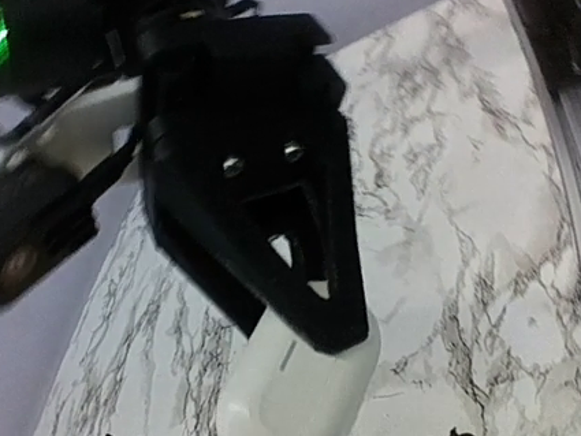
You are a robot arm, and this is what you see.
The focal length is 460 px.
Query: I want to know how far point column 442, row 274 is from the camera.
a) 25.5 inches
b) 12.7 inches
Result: b
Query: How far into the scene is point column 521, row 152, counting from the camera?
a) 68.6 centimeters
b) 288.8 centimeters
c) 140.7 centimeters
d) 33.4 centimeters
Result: d
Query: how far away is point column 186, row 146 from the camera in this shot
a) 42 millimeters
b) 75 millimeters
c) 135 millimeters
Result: c
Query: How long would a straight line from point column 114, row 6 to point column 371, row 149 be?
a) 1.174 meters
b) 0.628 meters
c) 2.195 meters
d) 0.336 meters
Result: d
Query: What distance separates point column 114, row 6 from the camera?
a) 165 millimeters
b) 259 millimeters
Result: a
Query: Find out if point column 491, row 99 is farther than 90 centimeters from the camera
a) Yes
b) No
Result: b
